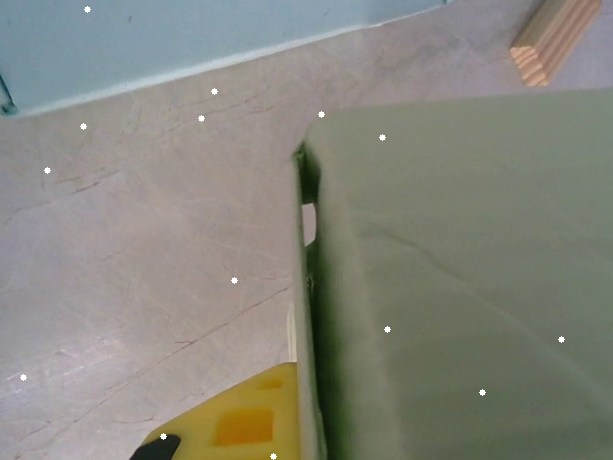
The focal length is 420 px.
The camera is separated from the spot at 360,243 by 7 centimeters.
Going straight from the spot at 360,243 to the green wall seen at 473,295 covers 2 centimeters.
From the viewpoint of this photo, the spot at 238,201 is 18 centimeters away.
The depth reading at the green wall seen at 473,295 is 6 centimeters.
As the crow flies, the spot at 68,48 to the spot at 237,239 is 10 centimeters.
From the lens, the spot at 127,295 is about 16 centimeters away.
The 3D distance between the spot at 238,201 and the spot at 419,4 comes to 10 centimeters.
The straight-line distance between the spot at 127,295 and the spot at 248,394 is 11 centimeters.
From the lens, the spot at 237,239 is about 18 centimeters away.
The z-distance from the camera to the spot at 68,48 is 10 centimeters.
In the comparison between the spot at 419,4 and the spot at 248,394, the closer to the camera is the spot at 248,394.
